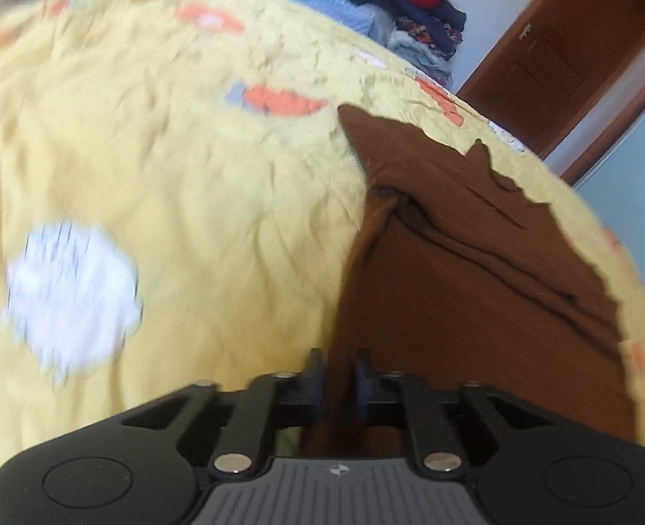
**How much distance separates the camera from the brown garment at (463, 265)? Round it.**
25 cm

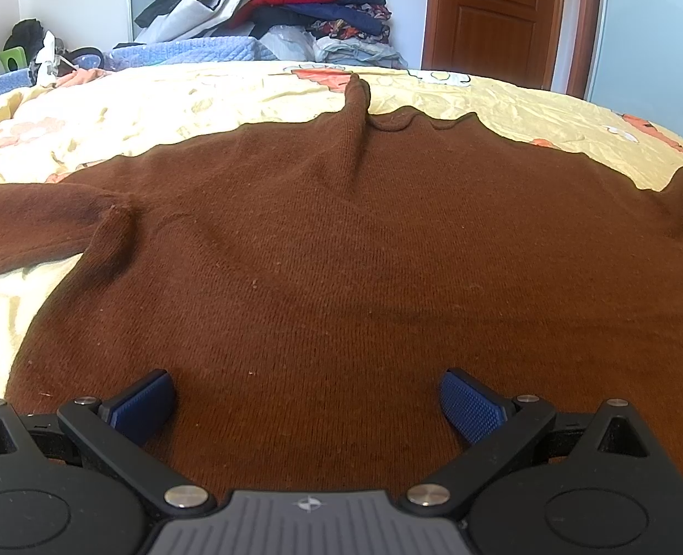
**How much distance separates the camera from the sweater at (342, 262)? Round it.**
20 cm

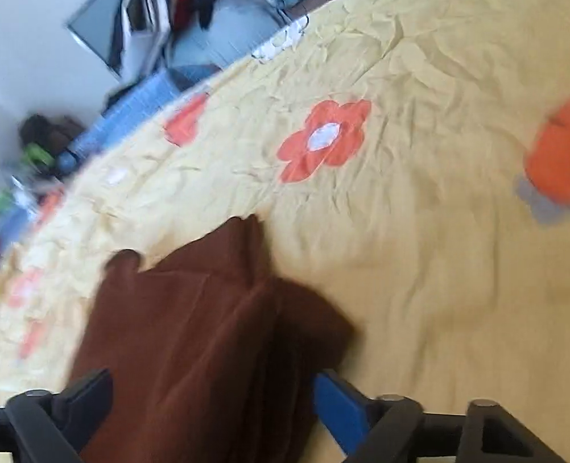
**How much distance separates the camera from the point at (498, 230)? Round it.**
20 cm

